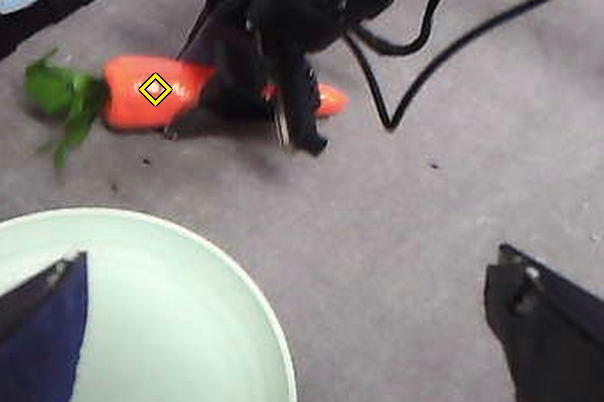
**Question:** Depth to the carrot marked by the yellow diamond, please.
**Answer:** 17.8 in

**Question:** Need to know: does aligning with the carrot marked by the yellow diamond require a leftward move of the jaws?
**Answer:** yes

